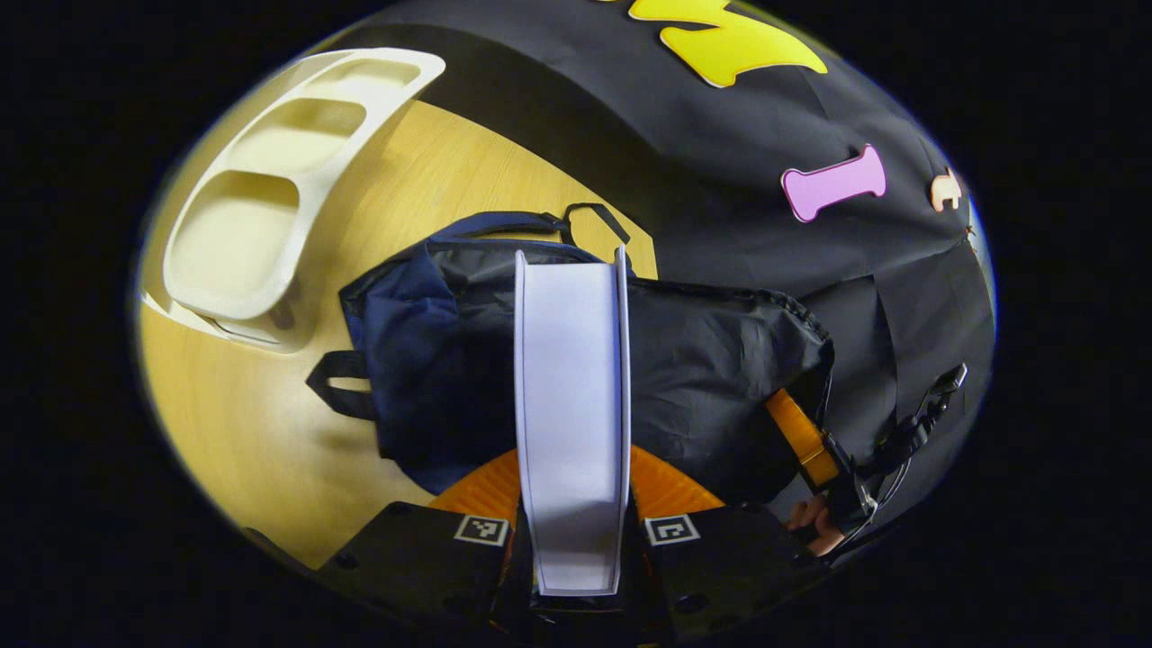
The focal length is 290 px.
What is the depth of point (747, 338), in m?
0.21
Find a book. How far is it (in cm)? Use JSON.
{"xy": [571, 424], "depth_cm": 9.8}
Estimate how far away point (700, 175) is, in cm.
40.6
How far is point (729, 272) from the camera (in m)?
0.63
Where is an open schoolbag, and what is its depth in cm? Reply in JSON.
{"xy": [710, 378], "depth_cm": 22.1}
